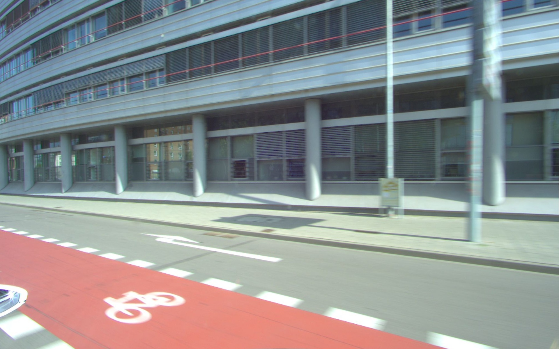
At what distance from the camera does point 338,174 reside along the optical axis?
11858 mm

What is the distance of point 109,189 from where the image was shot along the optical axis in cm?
1747

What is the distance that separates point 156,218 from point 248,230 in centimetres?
431

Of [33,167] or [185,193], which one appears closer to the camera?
[185,193]

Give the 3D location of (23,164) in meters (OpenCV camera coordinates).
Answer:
(-22.25, -1.25, 24.83)

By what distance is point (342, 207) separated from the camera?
10.8 m

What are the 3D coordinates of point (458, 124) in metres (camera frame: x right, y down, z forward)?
(6.38, -1.91, 10.18)

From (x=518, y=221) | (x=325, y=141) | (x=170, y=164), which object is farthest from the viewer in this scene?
(x=170, y=164)

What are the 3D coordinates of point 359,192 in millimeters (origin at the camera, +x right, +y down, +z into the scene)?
(3054, 464, 11025)

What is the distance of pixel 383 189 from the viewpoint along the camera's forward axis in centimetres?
944

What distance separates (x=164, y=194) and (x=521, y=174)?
15.2 m

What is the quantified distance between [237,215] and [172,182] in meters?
6.54

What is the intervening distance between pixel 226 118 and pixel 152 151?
5811 mm

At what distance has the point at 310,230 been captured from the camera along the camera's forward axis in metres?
7.83

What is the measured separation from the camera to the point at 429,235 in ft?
22.9

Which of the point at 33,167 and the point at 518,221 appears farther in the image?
the point at 33,167

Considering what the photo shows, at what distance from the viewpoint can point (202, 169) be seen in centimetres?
1414

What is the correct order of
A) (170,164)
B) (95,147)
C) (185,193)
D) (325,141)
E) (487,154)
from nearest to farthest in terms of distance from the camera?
1. (487,154)
2. (325,141)
3. (185,193)
4. (170,164)
5. (95,147)

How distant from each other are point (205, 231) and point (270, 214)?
9.62 feet

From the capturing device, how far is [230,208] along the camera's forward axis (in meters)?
12.6

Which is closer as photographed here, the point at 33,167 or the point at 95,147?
the point at 95,147

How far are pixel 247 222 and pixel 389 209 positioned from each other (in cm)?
471

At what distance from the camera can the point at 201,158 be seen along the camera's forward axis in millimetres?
14103
